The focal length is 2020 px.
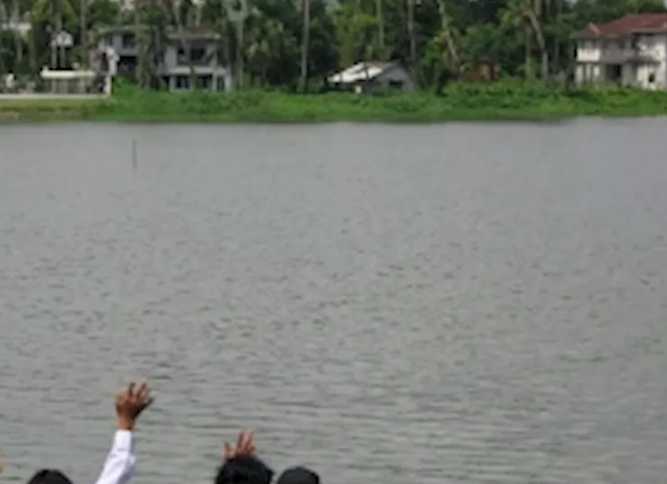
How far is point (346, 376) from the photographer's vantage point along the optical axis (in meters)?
22.4

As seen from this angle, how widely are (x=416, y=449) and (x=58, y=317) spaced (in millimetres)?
11092

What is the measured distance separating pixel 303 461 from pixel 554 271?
18.4 m

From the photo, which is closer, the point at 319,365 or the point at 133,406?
the point at 133,406

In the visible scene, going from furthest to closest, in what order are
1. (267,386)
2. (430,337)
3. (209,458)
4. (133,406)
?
(430,337)
(267,386)
(209,458)
(133,406)

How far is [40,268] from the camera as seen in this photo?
35.1 m

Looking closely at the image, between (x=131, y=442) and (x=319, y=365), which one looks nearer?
(x=131, y=442)

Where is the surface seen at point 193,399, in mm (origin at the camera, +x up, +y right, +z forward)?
(-1611, -1436, 20719)

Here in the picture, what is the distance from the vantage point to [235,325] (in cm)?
2725

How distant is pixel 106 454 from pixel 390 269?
717 inches

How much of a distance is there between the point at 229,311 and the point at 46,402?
28.6ft

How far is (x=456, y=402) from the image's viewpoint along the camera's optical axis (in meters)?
20.6

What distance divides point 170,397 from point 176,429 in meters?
2.08

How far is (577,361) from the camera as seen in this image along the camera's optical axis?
2395 cm

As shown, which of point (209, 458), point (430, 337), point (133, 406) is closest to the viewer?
point (133, 406)

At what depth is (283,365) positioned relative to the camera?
23334mm

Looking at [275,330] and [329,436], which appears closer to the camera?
[329,436]

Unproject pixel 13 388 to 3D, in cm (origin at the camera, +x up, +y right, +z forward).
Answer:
(-155, -339, 2145)

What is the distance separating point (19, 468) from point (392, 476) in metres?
3.13

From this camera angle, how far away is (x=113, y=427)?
1882 cm

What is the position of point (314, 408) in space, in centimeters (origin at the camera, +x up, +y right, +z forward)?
(-166, -19, 2025)

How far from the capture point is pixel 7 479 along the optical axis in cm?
1634

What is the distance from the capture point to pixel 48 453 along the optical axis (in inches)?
693
